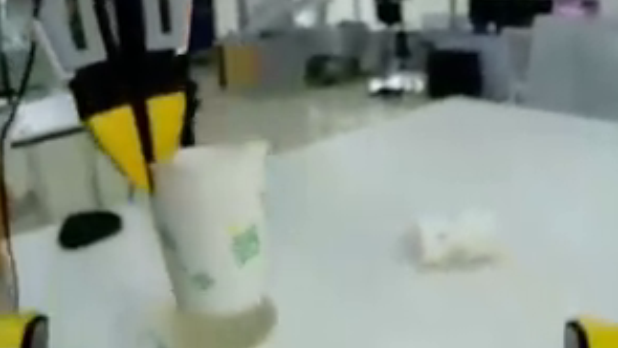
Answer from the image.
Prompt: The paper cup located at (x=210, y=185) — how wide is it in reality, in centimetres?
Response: 5.4 cm.

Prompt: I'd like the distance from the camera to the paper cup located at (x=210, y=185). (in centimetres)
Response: 20.0 cm.

